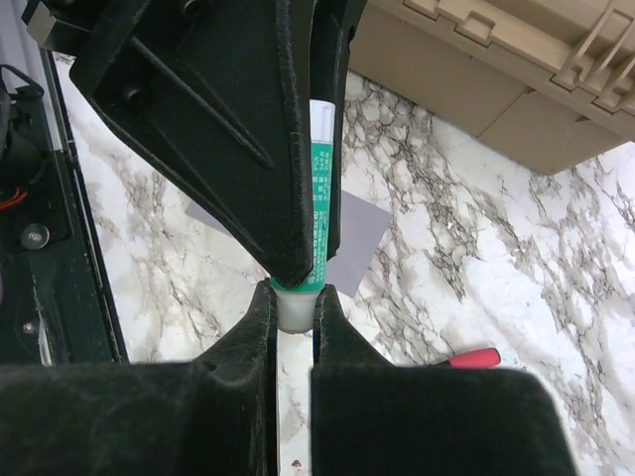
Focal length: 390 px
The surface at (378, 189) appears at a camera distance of 19 in.
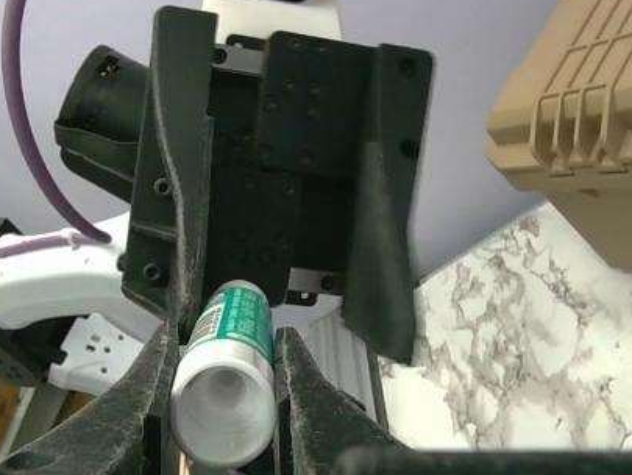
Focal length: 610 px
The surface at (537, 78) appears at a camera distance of 19 in.
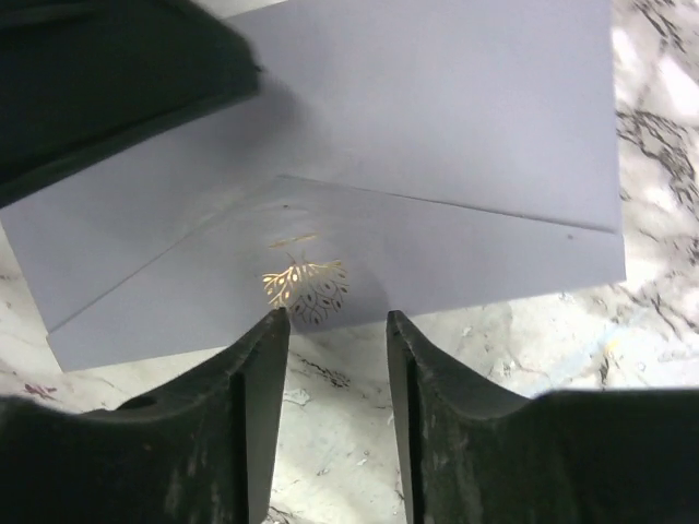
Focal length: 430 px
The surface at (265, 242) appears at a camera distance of 6 in.
